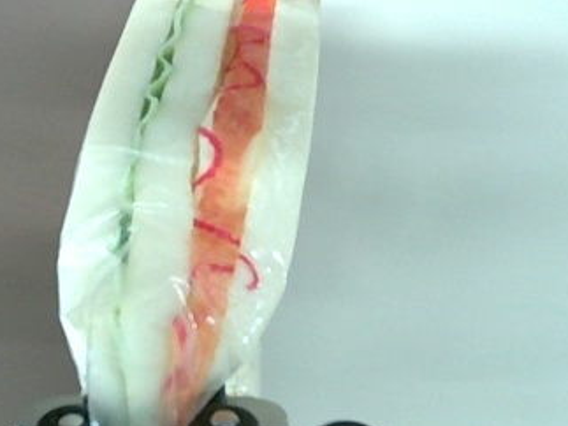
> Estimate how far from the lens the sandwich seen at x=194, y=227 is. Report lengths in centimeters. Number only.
12.5
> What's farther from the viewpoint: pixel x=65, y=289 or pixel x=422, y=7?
pixel x=422, y=7
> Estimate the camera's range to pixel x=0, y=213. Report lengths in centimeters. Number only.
27.6
